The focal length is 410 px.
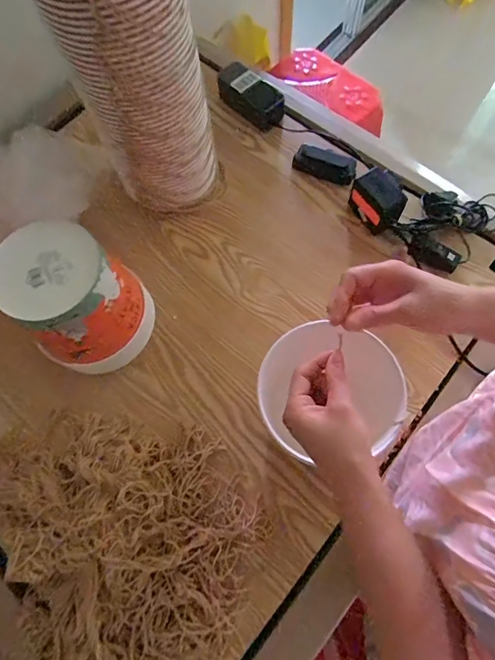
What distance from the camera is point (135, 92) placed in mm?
472

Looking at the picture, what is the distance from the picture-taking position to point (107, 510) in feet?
1.611

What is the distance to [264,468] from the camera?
56.0 centimetres

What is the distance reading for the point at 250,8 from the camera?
1201 mm

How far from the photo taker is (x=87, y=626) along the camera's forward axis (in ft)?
1.501

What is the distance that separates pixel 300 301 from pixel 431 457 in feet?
0.922

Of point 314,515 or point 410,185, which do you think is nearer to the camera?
point 314,515

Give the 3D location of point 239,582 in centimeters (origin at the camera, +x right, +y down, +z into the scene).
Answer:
(-0.9, 30.6, 50.6)

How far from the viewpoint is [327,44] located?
2.211 meters

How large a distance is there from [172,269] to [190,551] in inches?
15.62

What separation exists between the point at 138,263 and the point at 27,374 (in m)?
0.234

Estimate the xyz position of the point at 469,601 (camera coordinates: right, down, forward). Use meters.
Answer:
(0.151, 0.183, 0.281)

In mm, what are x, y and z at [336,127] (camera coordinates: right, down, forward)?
(170, -386, 763)

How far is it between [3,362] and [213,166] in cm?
46.2

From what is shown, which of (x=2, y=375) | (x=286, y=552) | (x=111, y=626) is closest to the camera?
(x=111, y=626)

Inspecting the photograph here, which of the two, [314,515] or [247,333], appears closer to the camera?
[314,515]

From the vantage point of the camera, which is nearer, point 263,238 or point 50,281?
point 50,281

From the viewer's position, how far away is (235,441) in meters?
0.569

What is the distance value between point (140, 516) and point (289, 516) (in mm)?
188

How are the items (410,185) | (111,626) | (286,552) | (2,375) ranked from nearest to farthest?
1. (111,626)
2. (286,552)
3. (2,375)
4. (410,185)

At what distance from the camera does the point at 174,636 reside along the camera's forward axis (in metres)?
0.473

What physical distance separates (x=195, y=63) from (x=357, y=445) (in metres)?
0.496

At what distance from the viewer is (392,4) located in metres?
1.981
